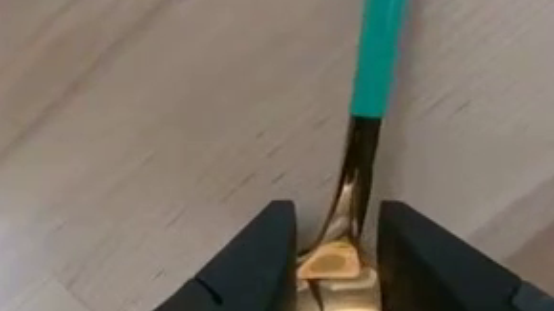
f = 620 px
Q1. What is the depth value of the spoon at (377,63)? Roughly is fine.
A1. 10 centimeters

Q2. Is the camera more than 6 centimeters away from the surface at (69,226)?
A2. yep

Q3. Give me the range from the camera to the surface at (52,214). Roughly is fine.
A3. 11 centimeters

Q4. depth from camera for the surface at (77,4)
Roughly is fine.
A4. 10 centimeters

